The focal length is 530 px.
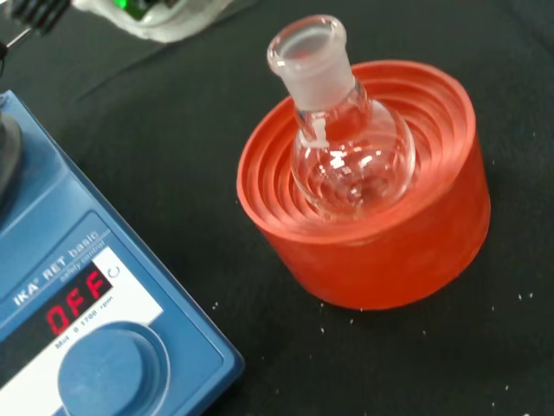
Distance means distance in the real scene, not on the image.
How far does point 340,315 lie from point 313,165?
0.205 feet

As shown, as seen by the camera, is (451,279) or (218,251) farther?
(218,251)

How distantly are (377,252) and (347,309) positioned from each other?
0.044 m

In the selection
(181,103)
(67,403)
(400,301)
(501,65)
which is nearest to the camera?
(67,403)

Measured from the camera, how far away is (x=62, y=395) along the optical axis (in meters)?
0.186

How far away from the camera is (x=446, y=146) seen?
194 millimetres

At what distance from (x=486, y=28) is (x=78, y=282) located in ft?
0.788

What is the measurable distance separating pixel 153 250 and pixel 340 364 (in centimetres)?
12.8

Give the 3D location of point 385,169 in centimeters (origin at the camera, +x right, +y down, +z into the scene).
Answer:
(4.0, -1.5, 19.8)

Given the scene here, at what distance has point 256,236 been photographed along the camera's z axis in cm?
26.1

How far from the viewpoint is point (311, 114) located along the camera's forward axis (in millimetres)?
186

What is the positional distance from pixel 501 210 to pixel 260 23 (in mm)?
240

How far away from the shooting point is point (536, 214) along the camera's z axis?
0.208 metres

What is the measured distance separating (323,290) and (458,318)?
0.169 feet

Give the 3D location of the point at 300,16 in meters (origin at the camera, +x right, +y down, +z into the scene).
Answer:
(0.015, -0.133, 0.369)

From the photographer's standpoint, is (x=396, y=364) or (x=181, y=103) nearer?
(x=396, y=364)

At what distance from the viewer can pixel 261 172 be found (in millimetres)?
225

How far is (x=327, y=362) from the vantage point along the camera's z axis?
20.5cm

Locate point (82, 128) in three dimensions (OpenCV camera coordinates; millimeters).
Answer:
(-146, -60, 397)

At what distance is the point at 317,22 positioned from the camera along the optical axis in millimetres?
175

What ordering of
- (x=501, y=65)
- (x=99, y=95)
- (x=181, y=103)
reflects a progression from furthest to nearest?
(x=99, y=95) > (x=181, y=103) > (x=501, y=65)

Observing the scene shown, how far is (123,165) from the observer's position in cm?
34.6

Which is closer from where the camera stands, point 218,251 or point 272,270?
point 272,270
